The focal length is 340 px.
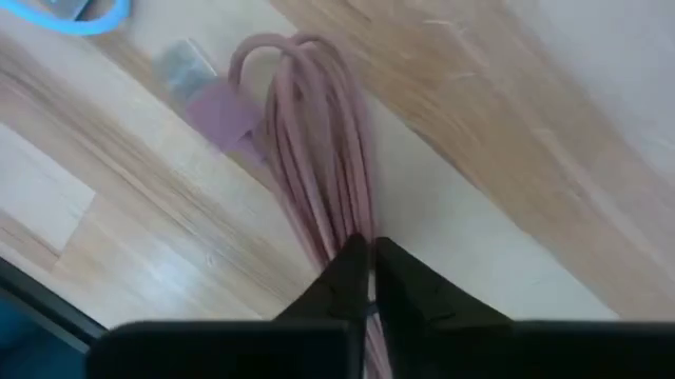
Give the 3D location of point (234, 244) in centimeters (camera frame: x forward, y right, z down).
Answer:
(13.4, -4.1, 2.1)

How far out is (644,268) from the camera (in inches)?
4.28

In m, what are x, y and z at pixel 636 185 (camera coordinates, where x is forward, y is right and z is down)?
(0.100, 0.087, -0.001)

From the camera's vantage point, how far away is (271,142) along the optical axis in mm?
116

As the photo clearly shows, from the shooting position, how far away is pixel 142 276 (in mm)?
150

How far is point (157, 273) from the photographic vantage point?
5.79 inches

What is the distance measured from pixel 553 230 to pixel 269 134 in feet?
0.319

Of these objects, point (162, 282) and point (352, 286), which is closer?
point (352, 286)

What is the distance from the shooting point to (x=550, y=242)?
0.111 metres

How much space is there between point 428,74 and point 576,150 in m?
0.048

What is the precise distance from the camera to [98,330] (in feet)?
0.535

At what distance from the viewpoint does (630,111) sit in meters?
0.093

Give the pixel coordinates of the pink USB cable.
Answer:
(315,158)

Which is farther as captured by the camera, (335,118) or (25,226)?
(25,226)

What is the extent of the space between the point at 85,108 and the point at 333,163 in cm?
9.2

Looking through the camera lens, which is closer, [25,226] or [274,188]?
[274,188]

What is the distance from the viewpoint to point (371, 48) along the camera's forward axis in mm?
99

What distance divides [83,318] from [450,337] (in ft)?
0.604
